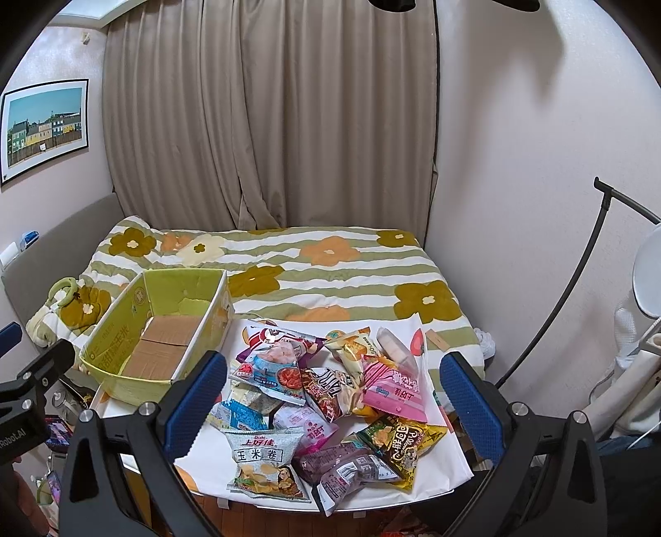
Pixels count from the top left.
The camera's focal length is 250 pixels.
Tell me if the pink bag at (394, 390) is beyond 66 centimetres from the camera. (Y/N)
N

Estimate the camera's range to the grey corn-roll bag at (262, 459). (in centimetres)
25.6 centimetres

Is the point at (209, 254) or is the yellow-green chip bag at (400, 445) the farther one from the camera?
the point at (209, 254)

I'm trying to tell which is farther from the camera, the small white table at (437, 471) or the point at (221, 367).
the small white table at (437, 471)

What's the depth to the point at (299, 239)? (in centimetres)
133.7 centimetres

Identify whichever of the point at (182, 444) and the point at (493, 266) lies farther from the camera.
the point at (493, 266)

Estimate, in the real 3D scene, the distance from the yellow-green chip bag at (400, 445) to the pink bag at (394, 390). (in centimetres)
8.8 centimetres

What's the distance to the point at (344, 293) from the camera position? (in centimetres)
99.2 centimetres

